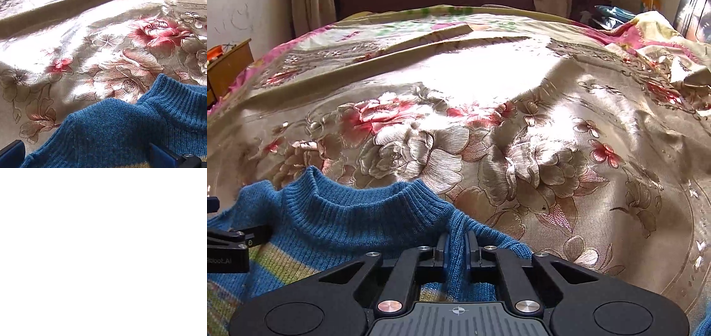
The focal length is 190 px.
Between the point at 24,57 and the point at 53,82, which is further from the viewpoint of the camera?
the point at 24,57

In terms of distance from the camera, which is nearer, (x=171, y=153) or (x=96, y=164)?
(x=171, y=153)

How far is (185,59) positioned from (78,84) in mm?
141

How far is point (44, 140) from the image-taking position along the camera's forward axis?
0.561ft

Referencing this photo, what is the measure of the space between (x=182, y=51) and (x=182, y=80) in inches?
2.13

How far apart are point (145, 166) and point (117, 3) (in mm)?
323

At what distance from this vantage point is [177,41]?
0.255 meters

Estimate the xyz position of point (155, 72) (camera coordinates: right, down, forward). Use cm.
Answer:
(6.2, -1.4, 21.7)

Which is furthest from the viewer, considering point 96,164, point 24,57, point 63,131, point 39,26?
point 39,26

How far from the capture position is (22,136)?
0.172 metres

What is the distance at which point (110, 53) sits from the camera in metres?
0.245

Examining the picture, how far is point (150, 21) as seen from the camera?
299 mm

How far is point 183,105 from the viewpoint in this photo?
0.166 m

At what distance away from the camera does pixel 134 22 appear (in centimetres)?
29.8

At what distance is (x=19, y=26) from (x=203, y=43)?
30.5 cm

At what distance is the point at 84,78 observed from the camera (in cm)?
21.6

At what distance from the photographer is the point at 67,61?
234 millimetres

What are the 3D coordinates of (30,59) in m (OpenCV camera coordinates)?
(-0.097, -0.035, 0.241)

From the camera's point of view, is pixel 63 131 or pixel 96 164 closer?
pixel 96 164

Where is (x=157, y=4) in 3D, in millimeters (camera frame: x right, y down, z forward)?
(113, -164, 353)

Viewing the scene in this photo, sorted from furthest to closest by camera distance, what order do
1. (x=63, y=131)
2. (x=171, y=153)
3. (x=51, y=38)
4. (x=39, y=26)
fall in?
1. (x=39, y=26)
2. (x=51, y=38)
3. (x=63, y=131)
4. (x=171, y=153)

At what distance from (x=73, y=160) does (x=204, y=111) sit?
0.417 ft

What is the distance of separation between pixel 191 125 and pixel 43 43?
228mm
